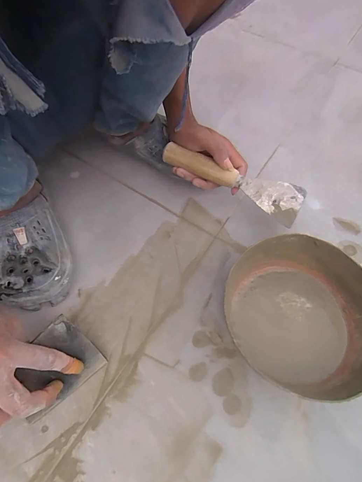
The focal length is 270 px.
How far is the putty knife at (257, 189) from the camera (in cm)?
40.8
